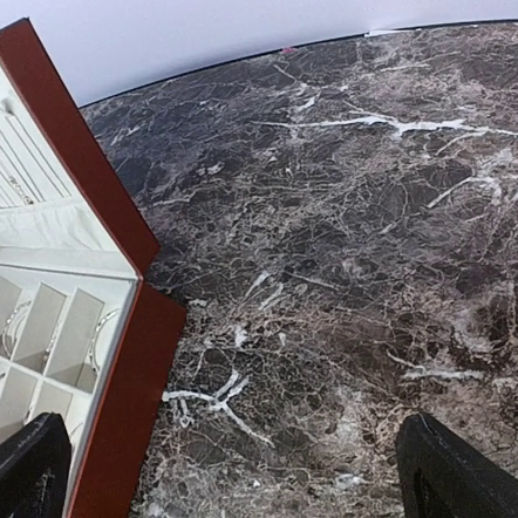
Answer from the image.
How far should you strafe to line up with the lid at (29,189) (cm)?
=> Best guess: 15.0 cm to the left.
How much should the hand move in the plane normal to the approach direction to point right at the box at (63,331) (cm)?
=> Move 12.9 cm to the left and 10.0 cm down.
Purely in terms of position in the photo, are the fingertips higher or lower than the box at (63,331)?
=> The fingertips are lower in the photo.
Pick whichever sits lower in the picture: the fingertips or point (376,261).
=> In the picture, the fingertips appear lower than point (376,261).
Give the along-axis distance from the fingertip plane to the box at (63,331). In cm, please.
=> It's 16.3 cm.
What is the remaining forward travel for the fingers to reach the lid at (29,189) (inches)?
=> Estimated 7.7 in.
